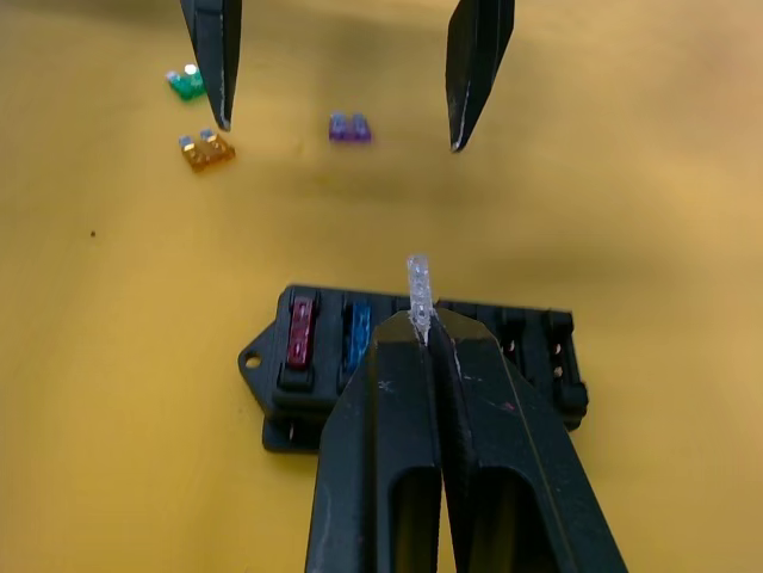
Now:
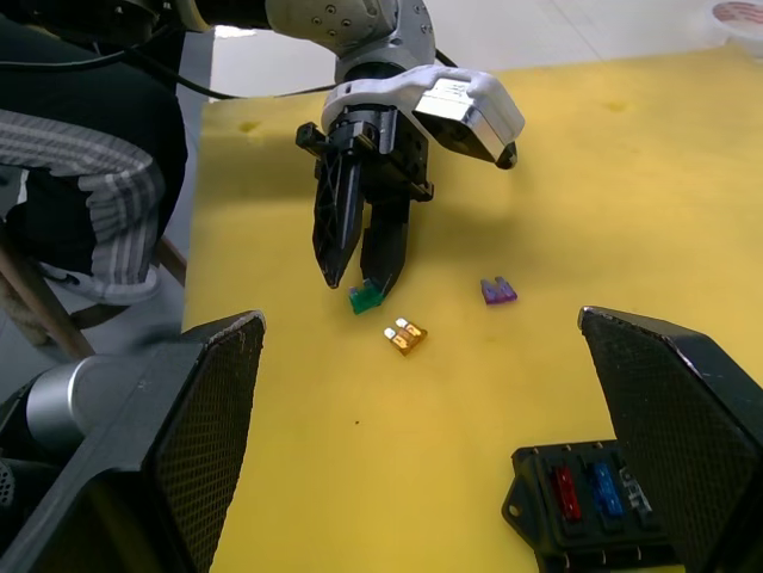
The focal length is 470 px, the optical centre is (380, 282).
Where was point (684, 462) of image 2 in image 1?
on the gripper
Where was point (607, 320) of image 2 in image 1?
on the gripper
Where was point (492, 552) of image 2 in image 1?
[209, 408]
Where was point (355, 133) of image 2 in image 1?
out of view
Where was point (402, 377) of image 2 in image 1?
[181, 194]
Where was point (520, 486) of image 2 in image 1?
[270, 332]
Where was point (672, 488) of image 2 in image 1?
on the gripper
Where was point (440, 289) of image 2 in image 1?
[276, 112]
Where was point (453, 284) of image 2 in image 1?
[295, 111]
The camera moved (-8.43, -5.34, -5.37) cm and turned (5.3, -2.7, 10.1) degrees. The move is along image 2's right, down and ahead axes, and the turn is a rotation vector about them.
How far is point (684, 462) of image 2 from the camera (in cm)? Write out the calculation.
Match in image 1: it moves with the camera, so can't triangulate
Estimated depth ≈ 7.0 cm
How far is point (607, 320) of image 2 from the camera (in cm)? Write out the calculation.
Match in image 1: it moves with the camera, so can't triangulate
Estimated depth ≈ 9.4 cm
